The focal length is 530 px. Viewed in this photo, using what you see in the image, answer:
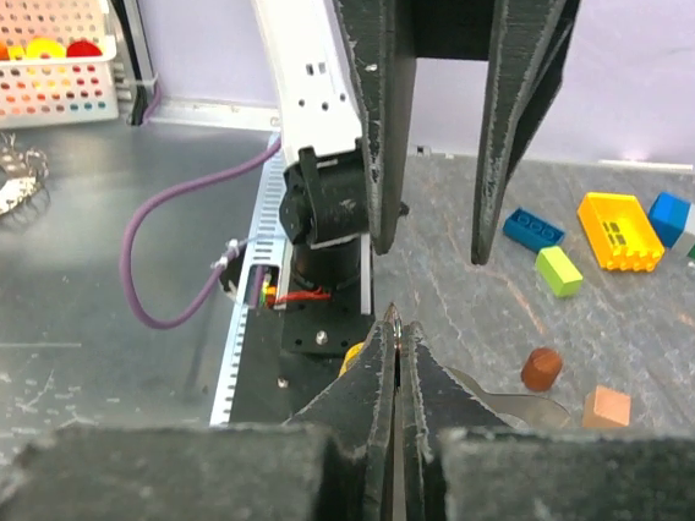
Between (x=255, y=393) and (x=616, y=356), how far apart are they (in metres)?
0.34

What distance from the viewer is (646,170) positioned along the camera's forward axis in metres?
0.71

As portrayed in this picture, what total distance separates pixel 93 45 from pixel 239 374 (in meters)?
0.45

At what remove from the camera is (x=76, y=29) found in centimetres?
76.9

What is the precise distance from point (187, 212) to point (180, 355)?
0.617ft

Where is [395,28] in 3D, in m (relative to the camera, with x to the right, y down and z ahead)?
(0.013, -0.061, 0.139)

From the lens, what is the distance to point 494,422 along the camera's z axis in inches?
3.03

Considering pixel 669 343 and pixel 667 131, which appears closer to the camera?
pixel 669 343

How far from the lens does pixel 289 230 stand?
454 mm

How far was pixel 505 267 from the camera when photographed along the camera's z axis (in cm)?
56.2

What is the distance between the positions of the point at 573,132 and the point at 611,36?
0.474 feet

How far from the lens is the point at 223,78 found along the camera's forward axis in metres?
0.72

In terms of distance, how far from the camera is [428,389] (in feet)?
0.30

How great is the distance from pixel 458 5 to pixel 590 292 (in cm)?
45.2

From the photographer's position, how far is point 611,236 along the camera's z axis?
1.869 ft

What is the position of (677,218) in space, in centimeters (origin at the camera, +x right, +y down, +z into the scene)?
(39.1, -5.0, 58.7)

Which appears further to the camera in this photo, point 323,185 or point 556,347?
point 556,347

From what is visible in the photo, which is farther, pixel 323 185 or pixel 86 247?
pixel 86 247

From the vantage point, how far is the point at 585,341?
19.50 inches

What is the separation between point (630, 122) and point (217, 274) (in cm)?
62.5

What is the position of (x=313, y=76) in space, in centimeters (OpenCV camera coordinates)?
(-2.5, -14.2, 41.5)

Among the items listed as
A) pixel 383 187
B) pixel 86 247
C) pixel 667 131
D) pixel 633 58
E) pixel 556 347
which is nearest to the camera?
pixel 383 187

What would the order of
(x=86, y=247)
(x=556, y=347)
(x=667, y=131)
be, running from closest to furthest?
(x=556, y=347) → (x=86, y=247) → (x=667, y=131)
